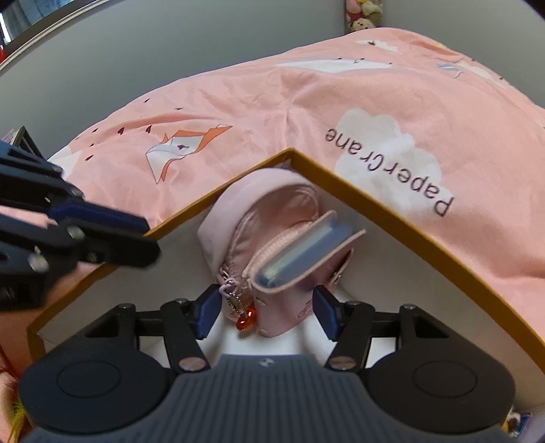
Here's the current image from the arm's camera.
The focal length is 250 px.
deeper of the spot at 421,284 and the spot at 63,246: spot at 421,284
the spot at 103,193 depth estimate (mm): 241
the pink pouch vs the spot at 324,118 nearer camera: pink pouch
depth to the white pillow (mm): Not visible.
